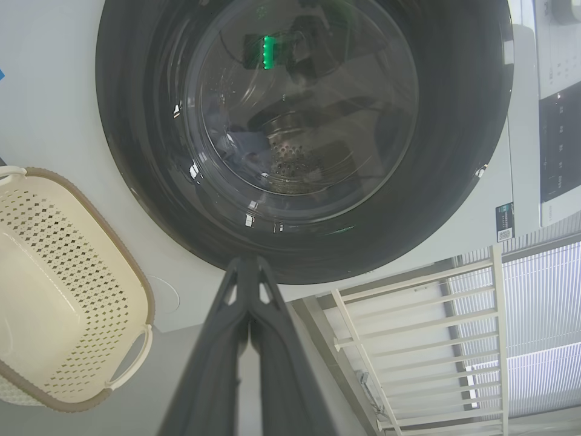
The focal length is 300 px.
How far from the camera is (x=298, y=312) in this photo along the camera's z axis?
5.405 feet

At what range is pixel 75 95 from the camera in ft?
1.22

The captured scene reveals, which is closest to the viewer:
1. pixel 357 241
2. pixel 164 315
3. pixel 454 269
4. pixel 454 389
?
pixel 357 241

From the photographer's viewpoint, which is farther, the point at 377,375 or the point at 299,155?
the point at 377,375

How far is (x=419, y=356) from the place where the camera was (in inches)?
83.93

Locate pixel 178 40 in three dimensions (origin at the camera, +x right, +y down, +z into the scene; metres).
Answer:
(-0.130, -0.208, 0.338)

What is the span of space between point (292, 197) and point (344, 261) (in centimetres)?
12.6

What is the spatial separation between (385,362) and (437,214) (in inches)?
82.87

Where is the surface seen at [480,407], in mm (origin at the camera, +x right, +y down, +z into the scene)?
(1595, 1589, 2486)

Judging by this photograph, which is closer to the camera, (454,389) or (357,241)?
(357,241)

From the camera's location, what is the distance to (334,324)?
79.95 inches

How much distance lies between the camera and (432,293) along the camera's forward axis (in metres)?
1.88

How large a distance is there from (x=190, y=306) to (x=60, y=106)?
405 millimetres

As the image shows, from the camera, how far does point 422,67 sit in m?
0.35

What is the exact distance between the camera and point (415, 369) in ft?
7.24

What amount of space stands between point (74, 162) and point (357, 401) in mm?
2275

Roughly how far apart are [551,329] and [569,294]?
31.2cm

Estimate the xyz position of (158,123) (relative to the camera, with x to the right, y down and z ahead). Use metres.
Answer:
(-0.170, -0.123, 0.373)

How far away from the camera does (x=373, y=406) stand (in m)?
2.32

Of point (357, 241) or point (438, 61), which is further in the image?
point (357, 241)

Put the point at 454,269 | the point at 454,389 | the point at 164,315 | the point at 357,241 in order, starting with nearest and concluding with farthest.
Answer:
the point at 357,241 → the point at 164,315 → the point at 454,269 → the point at 454,389

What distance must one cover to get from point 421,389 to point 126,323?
2573 millimetres

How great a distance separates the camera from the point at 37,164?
1.391ft
